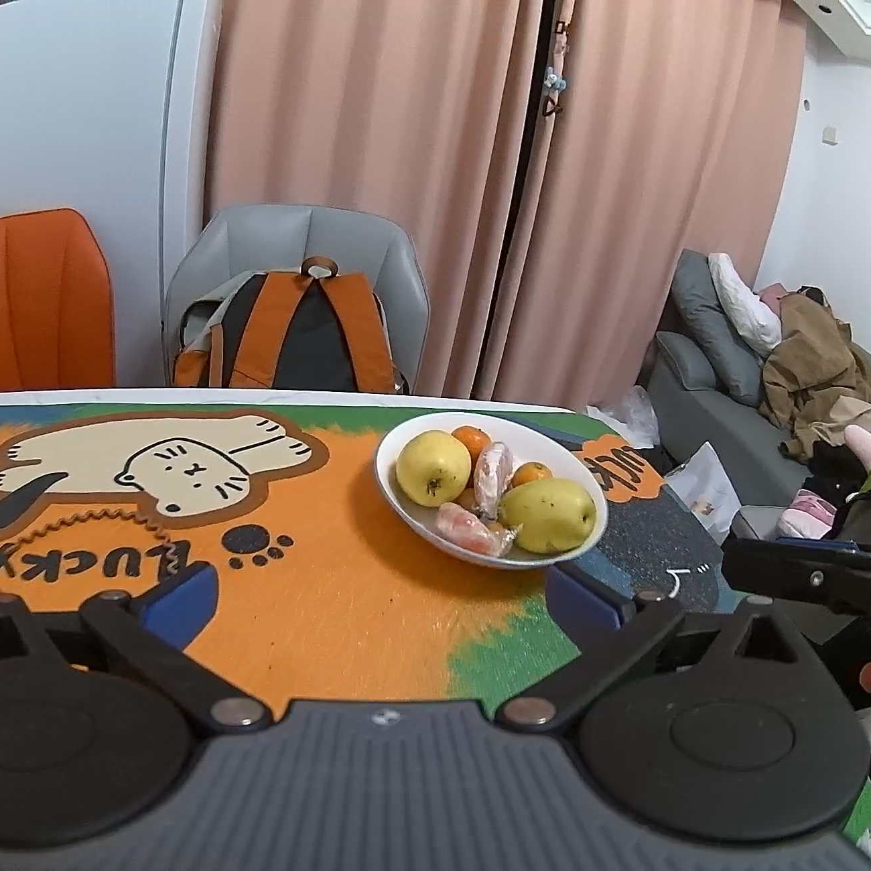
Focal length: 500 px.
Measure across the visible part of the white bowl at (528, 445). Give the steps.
Physical size: about 20.4 cm
Edge pixels: (376, 453), (605, 529)
Apparent size = sqrt((605 - 376)^2 + (529 - 453)^2) = 241 px
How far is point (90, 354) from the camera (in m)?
0.900
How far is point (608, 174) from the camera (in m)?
1.466
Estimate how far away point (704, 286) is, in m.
1.811
